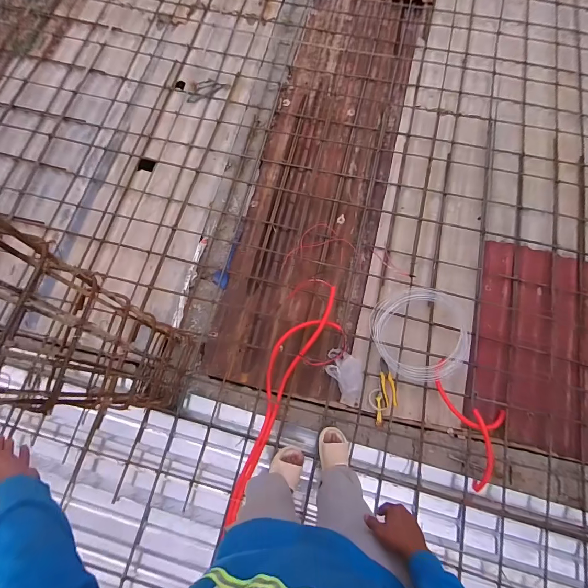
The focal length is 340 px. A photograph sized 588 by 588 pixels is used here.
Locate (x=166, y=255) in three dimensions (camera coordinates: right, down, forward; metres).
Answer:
(-0.623, -0.188, 1.670)

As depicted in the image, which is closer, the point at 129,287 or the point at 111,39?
the point at 129,287

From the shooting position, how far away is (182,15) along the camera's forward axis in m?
2.082

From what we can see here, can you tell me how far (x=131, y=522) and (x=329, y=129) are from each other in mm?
2061

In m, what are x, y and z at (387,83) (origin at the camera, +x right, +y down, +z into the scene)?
(0.541, -1.219, 1.978)

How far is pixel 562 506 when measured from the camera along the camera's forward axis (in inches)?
49.92

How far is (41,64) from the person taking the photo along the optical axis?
75.60 inches

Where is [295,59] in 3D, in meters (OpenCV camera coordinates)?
(0.011, -1.386, 2.023)

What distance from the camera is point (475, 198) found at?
174.5 cm

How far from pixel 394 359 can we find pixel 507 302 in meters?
0.605

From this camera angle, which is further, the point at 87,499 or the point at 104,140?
the point at 104,140

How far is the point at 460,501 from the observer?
127.1 cm

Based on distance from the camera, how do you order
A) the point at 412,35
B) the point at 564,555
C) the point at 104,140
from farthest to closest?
the point at 412,35, the point at 104,140, the point at 564,555

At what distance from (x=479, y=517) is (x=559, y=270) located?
116.0 centimetres

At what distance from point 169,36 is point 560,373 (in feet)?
8.863

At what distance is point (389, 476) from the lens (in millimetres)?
1345

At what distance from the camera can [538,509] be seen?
1.267 meters

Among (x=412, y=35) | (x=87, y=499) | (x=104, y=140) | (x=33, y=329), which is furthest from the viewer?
(x=412, y=35)

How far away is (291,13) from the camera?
6.970 ft

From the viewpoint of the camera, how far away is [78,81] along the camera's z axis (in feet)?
6.263

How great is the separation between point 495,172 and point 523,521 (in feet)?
5.208

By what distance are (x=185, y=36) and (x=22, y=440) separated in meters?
2.304

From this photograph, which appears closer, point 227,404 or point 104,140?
point 227,404
